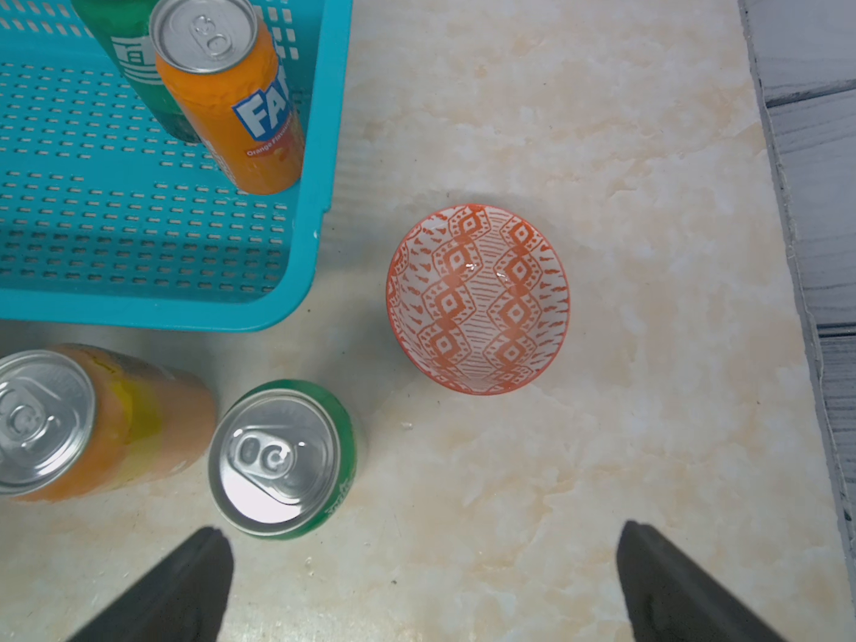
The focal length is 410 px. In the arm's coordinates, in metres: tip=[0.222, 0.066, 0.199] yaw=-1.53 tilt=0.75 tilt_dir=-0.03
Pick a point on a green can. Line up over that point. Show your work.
Green can: at (282, 455)
Where the gripper would land: (410, 463)
Error right in the image ≈ -0.057 m
Error up in the image ≈ 0.010 m
Image right, in the arm's axes = (cos(yaw), sin(yaw)) = (cos(-1.53), sin(-1.53)) = (0.041, -0.999)
Image up, in the arm's axes = (-sin(yaw), cos(yaw)) = (0.999, 0.041)
Move = error right × image right + error up × image up = -0.057 × (0.041, -0.999) + 0.010 × (0.999, 0.041) = (0.008, 0.057) m
Goal = tip + move = (0.222, 0.066) + (0.008, 0.057) = (0.230, 0.123) m
Length of the move = √(0.008² + 0.057²) = 0.058 m
Lined up already (within 0.02 m)? 0.058 ≥ 0.02, so no
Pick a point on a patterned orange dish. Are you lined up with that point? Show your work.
Patterned orange dish: at (477, 285)
Where the gripper would land: (410, 463)
Error right in the image ≈ 0.047 m
Error up in the image ≈ 0.115 m
Image right, in the arm's axes = (cos(yaw), sin(yaw)) = (cos(-1.53), sin(-1.53)) = (0.041, -0.999)
Image up, in the arm's axes = (-sin(yaw), cos(yaw)) = (0.999, 0.041)
Move = error right × image right + error up × image up = 0.047 × (0.041, -0.999) + 0.115 × (0.999, 0.041) = (0.117, -0.042) m
Goal = tip + move = (0.222, 0.066) + (0.117, -0.042) = (0.339, 0.024) m
Length of the move = √(0.117² + (-0.042)²) = 0.124 m
Lined up (within 0.02 m)? 0.124 ≥ 0.02, so no
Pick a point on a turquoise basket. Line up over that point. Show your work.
Turquoise basket: at (30, 204)
Where the gripper would land: (410, 463)
Error right in the image ≈ -0.281 m
Error up in the image ≈ 0.166 m
Image right, in the arm's axes = (cos(yaw), sin(yaw)) = (cos(-1.53), sin(-1.53)) = (0.041, -0.999)
Image up, in the arm's axes = (-sin(yaw), cos(yaw)) = (0.999, 0.041)
Move = error right × image right + error up × image up = -0.281 × (0.041, -0.999) + 0.166 × (0.999, 0.041) = (0.154, 0.288) m
Goal = tip + move = (0.222, 0.066) + (0.154, 0.288) = (0.376, 0.354) m
Length of the move = √(0.154² + 0.288²) = 0.327 m
Lined up already (within 0.02 m)? 0.327 ≥ 0.02, so no
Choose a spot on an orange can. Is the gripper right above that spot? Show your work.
Orange can: at (217, 61)
Where the gripper would land: (410, 463)
Error right in the image ≈ -0.105 m
Error up in the image ≈ 0.187 m
Image right, in the arm's axes = (cos(yaw), sin(yaw)) = (cos(-1.53), sin(-1.53)) = (0.041, -0.999)
Image up, in the arm's axes = (-sin(yaw), cos(yaw)) = (0.999, 0.041)
Move = error right × image right + error up × image up = -0.105 × (0.041, -0.999) + 0.187 × (0.999, 0.041) = (0.183, 0.113) m
Goal = tip + move = (0.222, 0.066) + (0.183, 0.113) = (0.405, 0.179) m
Length of the move = √(0.183² + 0.113²) = 0.215 m
Lined up (within 0.02 m)? 0.215 ≥ 0.02, so no
